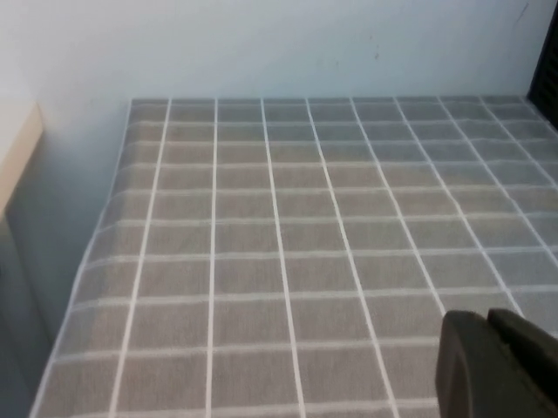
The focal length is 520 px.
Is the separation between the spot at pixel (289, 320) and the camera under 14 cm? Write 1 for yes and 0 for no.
0
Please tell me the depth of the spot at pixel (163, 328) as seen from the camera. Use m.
0.310 m
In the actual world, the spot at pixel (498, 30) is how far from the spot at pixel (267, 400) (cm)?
45.1 cm
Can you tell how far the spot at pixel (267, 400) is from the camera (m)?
0.274 m
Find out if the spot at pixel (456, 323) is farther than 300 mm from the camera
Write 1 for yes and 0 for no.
0
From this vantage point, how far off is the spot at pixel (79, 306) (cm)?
32.5 cm
